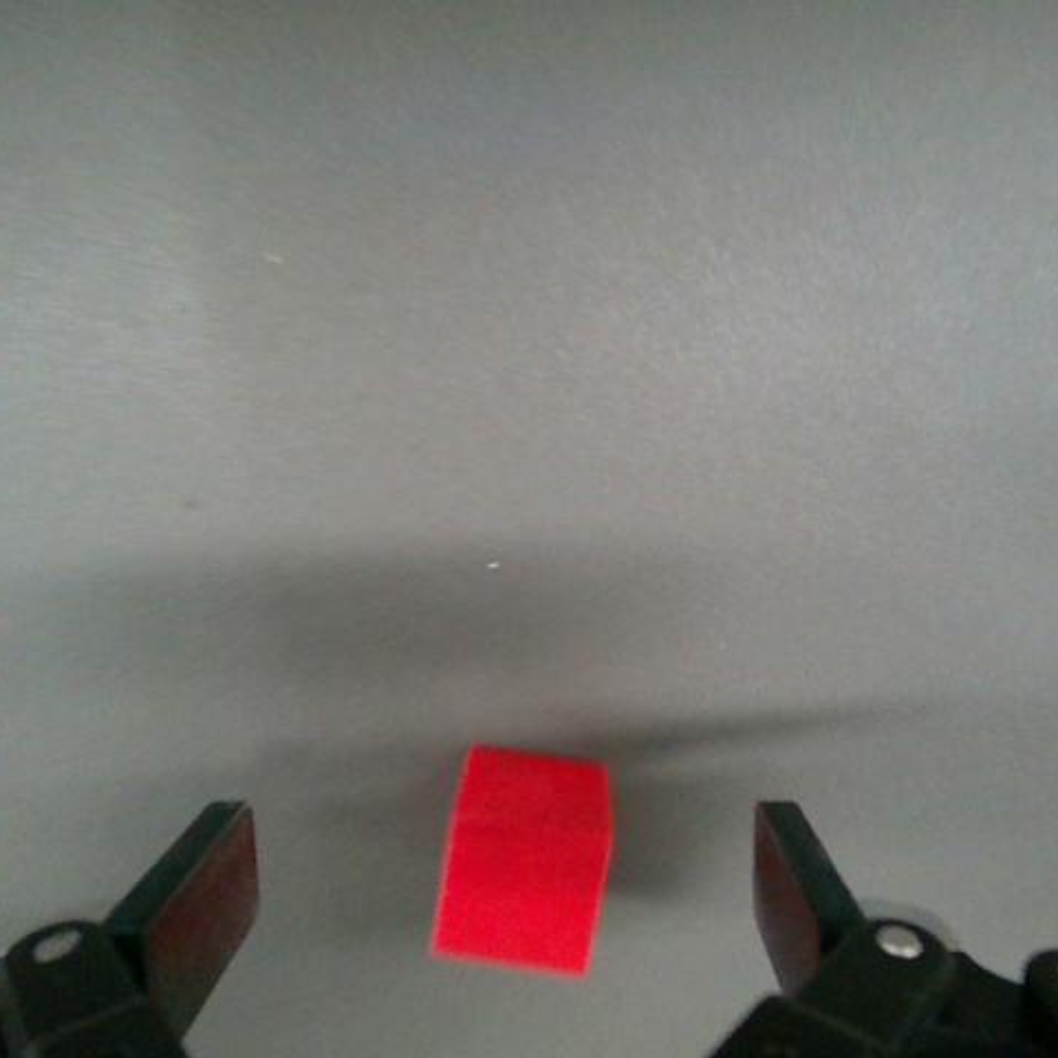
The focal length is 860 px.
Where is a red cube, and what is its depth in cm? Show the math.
Position in the image: (530, 825)
Edges: (510, 964), (544, 757)
Apparent span = sqrt((544 - 510)**2 + (964 - 757)**2) = 210 px
Physical span ~ 4.6 cm
Distance from the camera = focal length * physical span / apparent span = 860 * 4.6 / 210 = 18.8 cm
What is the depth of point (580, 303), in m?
0.197
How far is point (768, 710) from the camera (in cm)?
21.1
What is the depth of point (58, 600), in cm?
20.8
